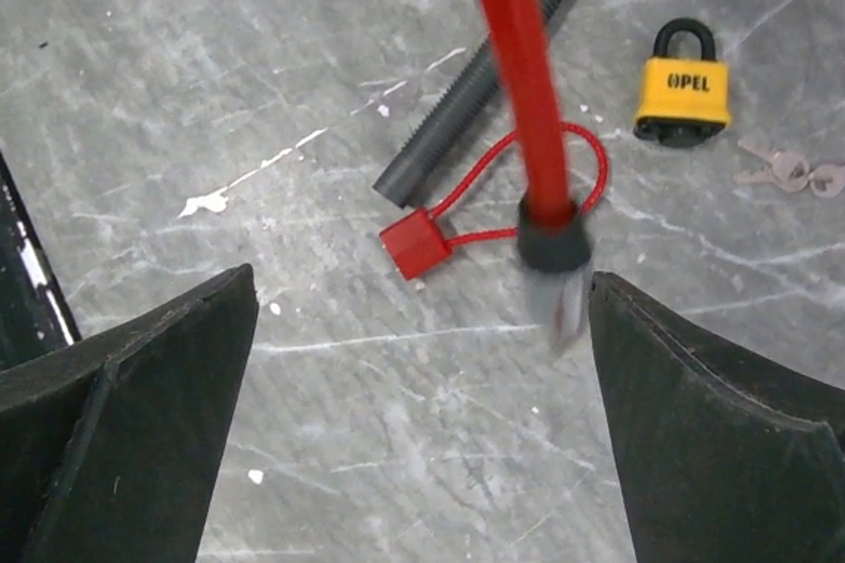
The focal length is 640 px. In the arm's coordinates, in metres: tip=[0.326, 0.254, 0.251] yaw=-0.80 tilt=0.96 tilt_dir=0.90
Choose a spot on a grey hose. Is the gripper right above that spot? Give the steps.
Grey hose: pixel (469, 95)
Spot straight below the gripper: (509, 264)
Offset right in the picture: about -0.020 m
Offset up in the picture: about 0.097 m
Picture right, in the arm's axes = (cos(yaw), sin(yaw)) = (cos(-0.80), sin(-0.80)) = (0.697, -0.717)
Picture up, in the arm's axes = (-sin(yaw), cos(yaw)) = (0.717, 0.697)
Move = offset right * picture right + offset up * picture up = -0.020 * (0.697, -0.717) + 0.097 * (0.717, 0.697) = (0.056, 0.082) m
New position = tip + move = (0.326, 0.254) + (0.056, 0.082) = (0.382, 0.336) m
Length of the move = sqrt(0.056^2 + 0.082^2) = 0.099 m
Lined up (within 0.02 m)? 0.099 >= 0.02, so no
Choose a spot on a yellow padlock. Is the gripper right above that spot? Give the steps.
Yellow padlock: pixel (682, 117)
Spot straight below the gripper: (509, 264)
Offset right in the picture: about 0.096 m
Offset up in the picture: about 0.078 m
Picture right, in the arm's axes = (cos(yaw), sin(yaw)) = (cos(-0.80), sin(-0.80)) = (0.697, -0.717)
Picture up, in the arm's axes = (-sin(yaw), cos(yaw)) = (0.717, 0.697)
Move = offset right * picture right + offset up * picture up = 0.096 * (0.697, -0.717) + 0.078 * (0.717, 0.697) = (0.123, -0.014) m
New position = tip + move = (0.326, 0.254) + (0.123, -0.014) = (0.449, 0.240) m
Length of the move = sqrt(0.123^2 + (-0.014)^2) = 0.124 m
Lined up (within 0.02 m)? 0.124 >= 0.02, so no
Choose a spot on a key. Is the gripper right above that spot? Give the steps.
Key: pixel (830, 177)
Spot straight below the gripper: (509, 264)
Offset right in the picture: about 0.179 m
Offset up in the picture: about 0.048 m
Picture right, in the arm's axes = (cos(yaw), sin(yaw)) = (cos(-0.80), sin(-0.80)) = (0.697, -0.717)
Picture up, in the arm's axes = (-sin(yaw), cos(yaw)) = (0.717, 0.697)
Move = offset right * picture right + offset up * picture up = 0.179 * (0.697, -0.717) + 0.048 * (0.717, 0.697) = (0.159, -0.095) m
New position = tip + move = (0.326, 0.254) + (0.159, -0.095) = (0.485, 0.159) m
Length of the move = sqrt(0.159^2 + (-0.095)^2) = 0.185 m
Lined up (within 0.02 m)? 0.185 >= 0.02, so no
